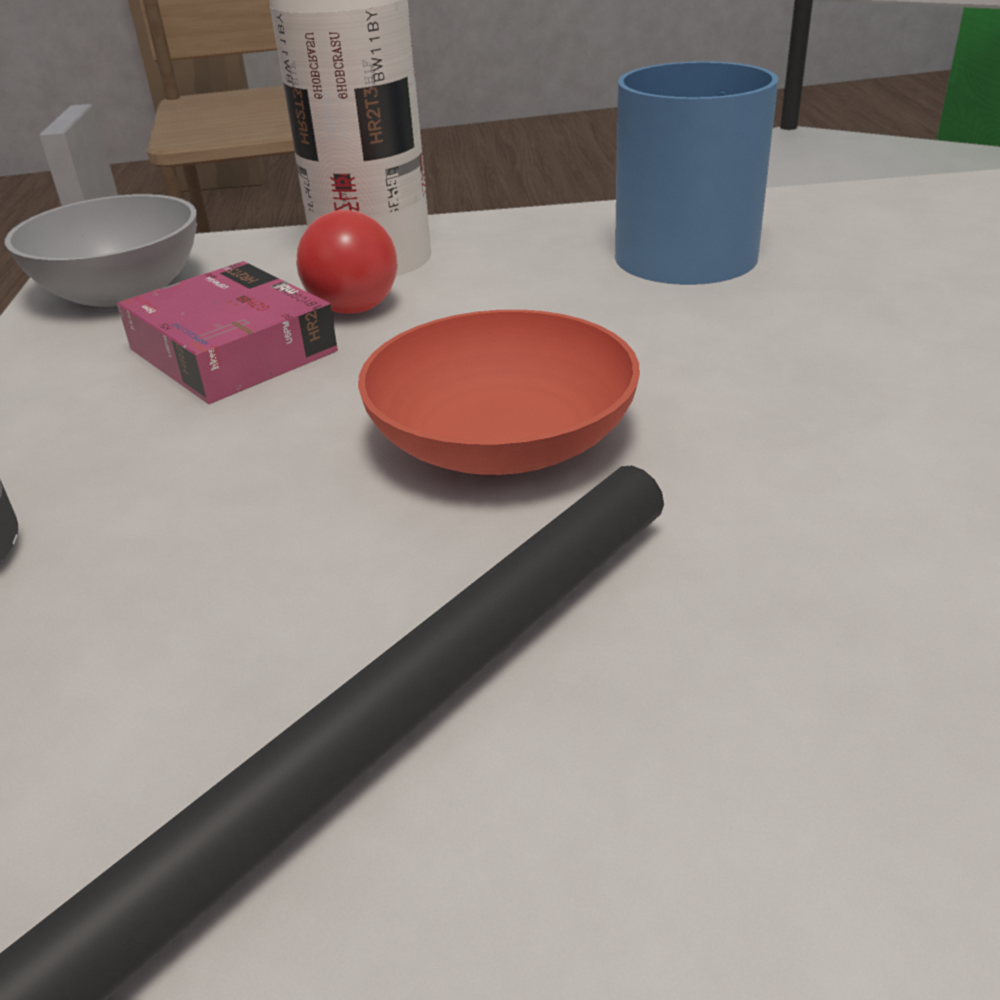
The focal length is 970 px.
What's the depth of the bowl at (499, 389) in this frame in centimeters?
About 47.0 centimetres from the camera.
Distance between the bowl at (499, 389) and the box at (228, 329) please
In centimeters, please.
Best guess: 13.9 centimetres.
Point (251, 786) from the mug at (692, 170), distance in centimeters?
The distance is about 41.1 centimetres.
